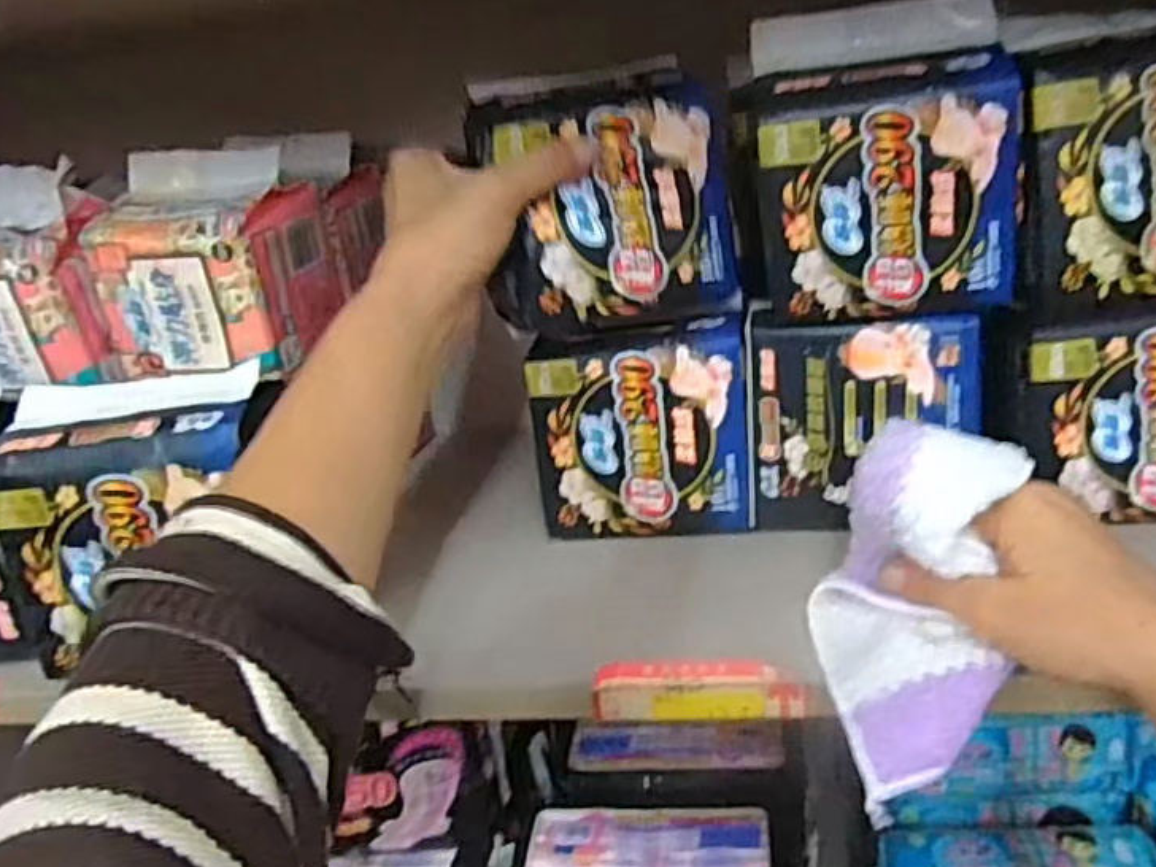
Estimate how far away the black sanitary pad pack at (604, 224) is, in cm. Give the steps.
Edge pixels: (558, 78), (593, 337)
Real size ≈ 12.9 cm
Apparent size = √((593 - 558)² + (337 - 78)²) = 261 px
Focal length ≈ 900 px
Depth = focal length × real size / apparent size = 900 × 12.9 / 261 = 44.5 cm
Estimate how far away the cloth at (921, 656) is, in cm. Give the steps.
Edge pixels: (919, 424), (878, 819)
Real size ≈ 15.1 cm
Apparent size = √((919 - 878)² + (819 - 424)²) = 397 px
Depth = focal length × real size / apparent size = 900 × 15.1 / 397 = 34.2 cm
